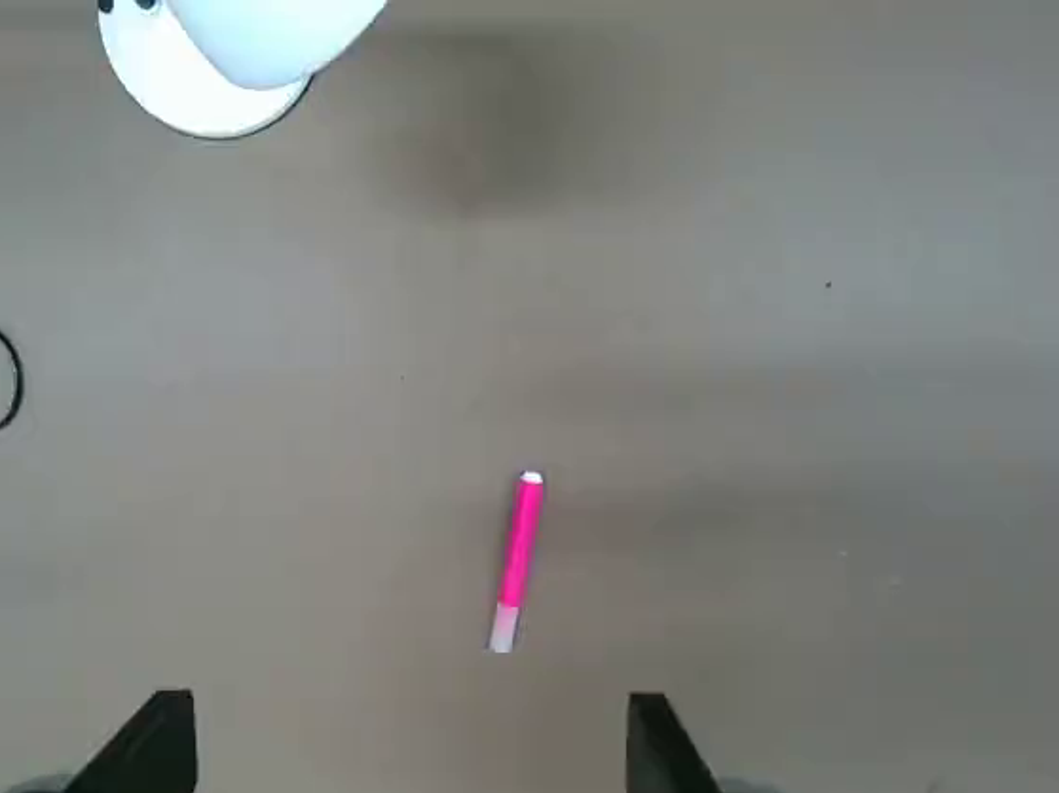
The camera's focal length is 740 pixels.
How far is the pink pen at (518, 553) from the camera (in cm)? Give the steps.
Physical span ≈ 13.6 cm
Edges: (500, 653), (533, 471)
Span in pixels = √((533 − 500)² + (653 − 471)²) = 185 px
Distance = focal length × physical span ÷ span in pixels = 740 × 13.6 ÷ 185 = 54.4 cm
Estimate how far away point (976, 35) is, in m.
0.479
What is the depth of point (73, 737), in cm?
54.9
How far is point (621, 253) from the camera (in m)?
0.498
